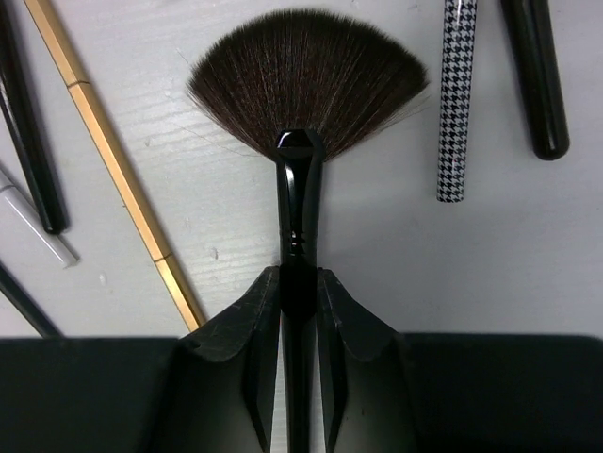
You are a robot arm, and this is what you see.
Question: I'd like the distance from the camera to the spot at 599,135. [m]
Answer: 0.128

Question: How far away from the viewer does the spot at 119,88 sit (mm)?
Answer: 141

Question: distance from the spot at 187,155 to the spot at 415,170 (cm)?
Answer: 8.7

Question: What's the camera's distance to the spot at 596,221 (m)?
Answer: 0.135

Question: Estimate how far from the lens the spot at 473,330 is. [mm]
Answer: 150

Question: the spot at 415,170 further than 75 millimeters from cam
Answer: yep

